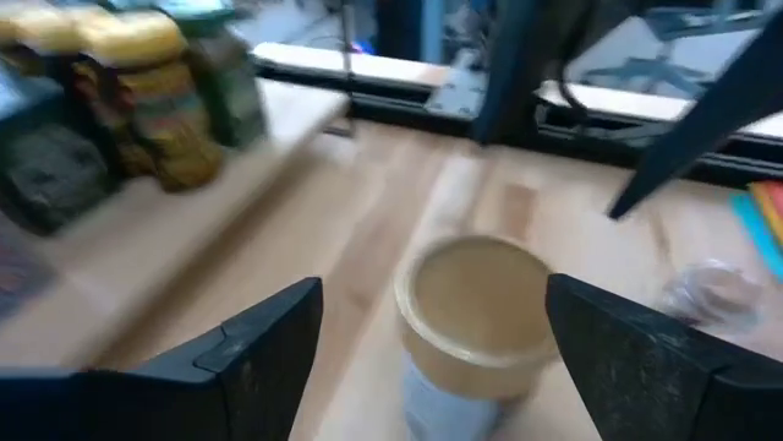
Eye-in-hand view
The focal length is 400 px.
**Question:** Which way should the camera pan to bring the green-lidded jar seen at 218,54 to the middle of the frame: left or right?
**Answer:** left

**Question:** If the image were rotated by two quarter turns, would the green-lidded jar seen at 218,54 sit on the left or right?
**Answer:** right

